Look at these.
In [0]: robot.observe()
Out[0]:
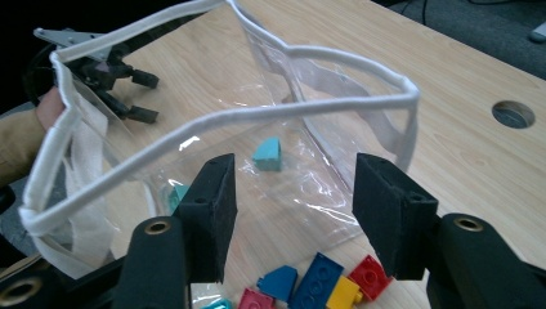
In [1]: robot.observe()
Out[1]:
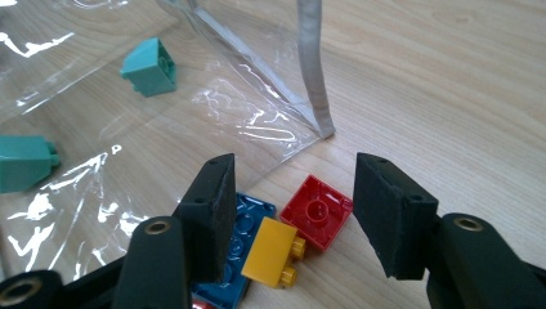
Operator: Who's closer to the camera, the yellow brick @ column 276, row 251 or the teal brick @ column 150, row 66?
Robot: The yellow brick
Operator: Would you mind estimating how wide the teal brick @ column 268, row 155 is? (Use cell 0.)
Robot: ~35 mm
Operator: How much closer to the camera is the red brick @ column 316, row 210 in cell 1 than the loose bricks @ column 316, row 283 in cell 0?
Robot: 119 mm
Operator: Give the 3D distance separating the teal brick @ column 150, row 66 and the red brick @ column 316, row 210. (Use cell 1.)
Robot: ~166 mm
